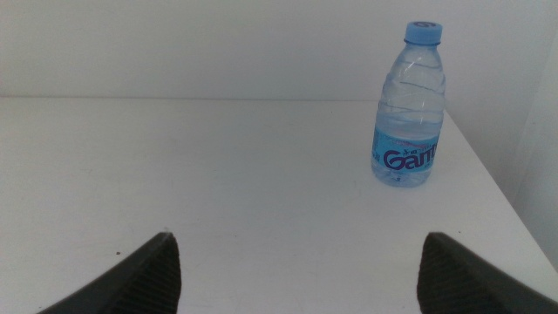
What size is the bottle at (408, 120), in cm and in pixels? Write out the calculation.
Real size ≈ 16.6 cm
Edges: (398, 186), (425, 22)
Size in pixels = √((425 - 398)² + (186 - 22)²) = 166 px
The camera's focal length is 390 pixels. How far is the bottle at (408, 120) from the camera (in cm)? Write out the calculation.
Depth = focal length × real size / size in pixels = 390 × 16.6 / 166 = 39.0 cm
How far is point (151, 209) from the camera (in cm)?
39.9
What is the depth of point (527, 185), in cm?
60.1
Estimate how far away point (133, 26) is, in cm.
58.5
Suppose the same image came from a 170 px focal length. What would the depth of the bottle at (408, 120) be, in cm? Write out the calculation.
Depth = focal length × real size / size in pixels = 170 × 16.6 / 166 = 17.0 cm
